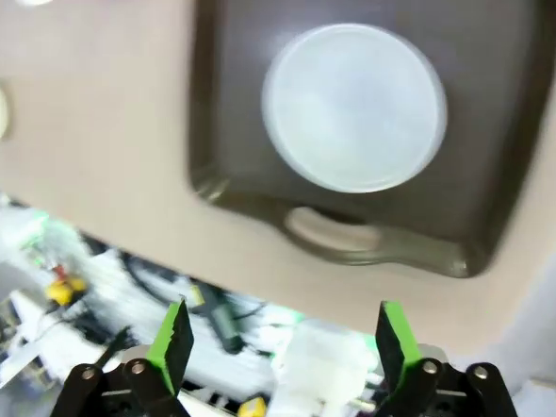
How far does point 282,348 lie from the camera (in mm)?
546

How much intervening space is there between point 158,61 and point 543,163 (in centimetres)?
36.5

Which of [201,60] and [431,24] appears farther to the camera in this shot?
[201,60]

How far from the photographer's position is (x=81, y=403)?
72mm

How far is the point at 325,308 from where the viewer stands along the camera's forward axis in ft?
1.201

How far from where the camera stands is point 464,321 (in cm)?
31.4

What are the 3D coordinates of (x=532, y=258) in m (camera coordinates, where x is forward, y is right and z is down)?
(0.263, 0.248, 0.047)

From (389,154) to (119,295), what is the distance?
74.3 cm

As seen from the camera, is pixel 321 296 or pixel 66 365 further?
pixel 66 365

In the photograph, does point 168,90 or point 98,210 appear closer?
point 168,90

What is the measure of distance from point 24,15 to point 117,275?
578 millimetres

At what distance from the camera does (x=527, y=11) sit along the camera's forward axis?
180 mm

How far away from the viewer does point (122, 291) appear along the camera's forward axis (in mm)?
733

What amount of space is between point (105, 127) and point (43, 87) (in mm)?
128

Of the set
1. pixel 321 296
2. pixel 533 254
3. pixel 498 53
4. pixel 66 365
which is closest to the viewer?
pixel 498 53

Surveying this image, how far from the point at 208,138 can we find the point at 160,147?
65mm

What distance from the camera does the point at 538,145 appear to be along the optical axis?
201 mm

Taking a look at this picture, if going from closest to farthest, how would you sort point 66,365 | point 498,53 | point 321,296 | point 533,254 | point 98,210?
point 498,53 < point 533,254 < point 321,296 < point 98,210 < point 66,365

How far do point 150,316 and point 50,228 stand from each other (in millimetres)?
342

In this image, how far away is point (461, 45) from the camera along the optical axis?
21.3 centimetres

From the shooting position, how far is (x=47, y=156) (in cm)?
41.1

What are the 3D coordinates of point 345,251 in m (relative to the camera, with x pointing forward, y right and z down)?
(0.291, 0.059, 0.037)

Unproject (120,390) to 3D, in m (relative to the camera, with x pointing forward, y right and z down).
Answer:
(0.085, -0.048, 0.055)
